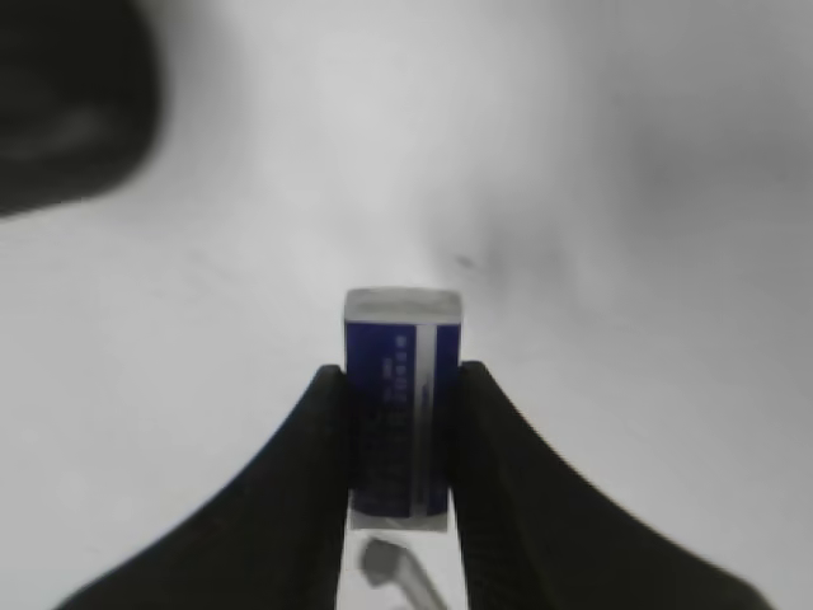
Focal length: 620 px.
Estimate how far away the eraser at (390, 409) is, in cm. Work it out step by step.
True span ~ 1.6 cm
Endpoints: (353, 409), (450, 409)
Span in the image = 450 - 353 = 97 px
Depth = focal length * true span / span in the image = 620 * 1.6 / 97 = 10.2 cm
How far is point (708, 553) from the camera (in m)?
0.192
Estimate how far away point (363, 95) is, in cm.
15.8
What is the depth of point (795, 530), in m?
0.186
